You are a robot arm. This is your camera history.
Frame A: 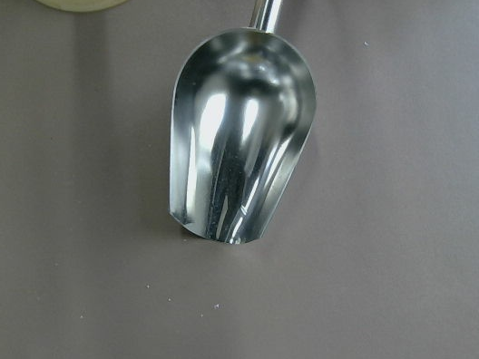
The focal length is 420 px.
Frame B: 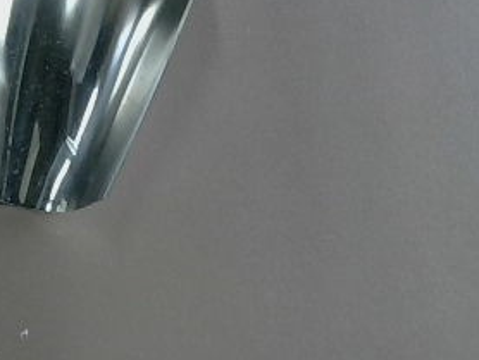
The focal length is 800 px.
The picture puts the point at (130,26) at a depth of 273 mm.
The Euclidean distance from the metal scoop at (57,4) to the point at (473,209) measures 170 mm.
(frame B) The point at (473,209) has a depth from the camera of 311 mm.
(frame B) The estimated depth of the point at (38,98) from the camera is 276 mm.
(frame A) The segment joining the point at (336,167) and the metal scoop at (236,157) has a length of 76 mm.
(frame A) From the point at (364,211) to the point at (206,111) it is 136 mm.
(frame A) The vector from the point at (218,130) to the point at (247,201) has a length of 54 mm.
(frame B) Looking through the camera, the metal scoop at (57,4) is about 274 mm away.
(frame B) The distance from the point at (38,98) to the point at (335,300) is 132 mm.
